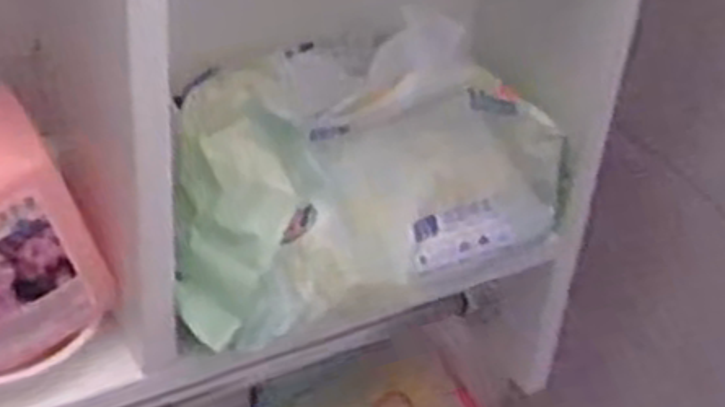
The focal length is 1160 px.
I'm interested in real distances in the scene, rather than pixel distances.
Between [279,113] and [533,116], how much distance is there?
5.12 inches

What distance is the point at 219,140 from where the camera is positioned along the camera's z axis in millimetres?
521

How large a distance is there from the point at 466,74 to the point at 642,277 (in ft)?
0.792

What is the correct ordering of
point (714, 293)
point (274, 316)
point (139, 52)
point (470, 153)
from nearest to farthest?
point (139, 52), point (274, 316), point (470, 153), point (714, 293)

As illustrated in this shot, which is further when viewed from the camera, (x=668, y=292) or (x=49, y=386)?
(x=668, y=292)

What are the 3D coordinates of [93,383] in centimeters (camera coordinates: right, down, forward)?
(-12.4, 8.3, 54.2)

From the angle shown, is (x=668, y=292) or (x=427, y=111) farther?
(x=668, y=292)

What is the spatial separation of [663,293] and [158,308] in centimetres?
35.3

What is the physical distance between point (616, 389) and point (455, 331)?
0.122 metres

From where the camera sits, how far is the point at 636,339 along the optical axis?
29.60 inches

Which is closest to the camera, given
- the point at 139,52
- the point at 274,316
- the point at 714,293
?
the point at 139,52

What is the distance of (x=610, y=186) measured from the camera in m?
0.741

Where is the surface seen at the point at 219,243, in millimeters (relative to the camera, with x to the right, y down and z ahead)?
(-63, 18, 517)

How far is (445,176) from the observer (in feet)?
1.896

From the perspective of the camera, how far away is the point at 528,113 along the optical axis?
57.0cm

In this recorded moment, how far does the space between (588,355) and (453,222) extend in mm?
257

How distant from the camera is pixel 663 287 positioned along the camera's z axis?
28.61 inches

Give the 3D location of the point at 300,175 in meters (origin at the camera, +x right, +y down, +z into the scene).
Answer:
(-0.028, -0.013, 0.530)

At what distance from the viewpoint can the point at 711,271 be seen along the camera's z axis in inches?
27.38

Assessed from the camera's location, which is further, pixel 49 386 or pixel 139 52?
pixel 49 386

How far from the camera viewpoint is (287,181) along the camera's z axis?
0.526 meters

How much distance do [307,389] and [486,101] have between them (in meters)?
0.255

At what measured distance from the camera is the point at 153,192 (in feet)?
1.567
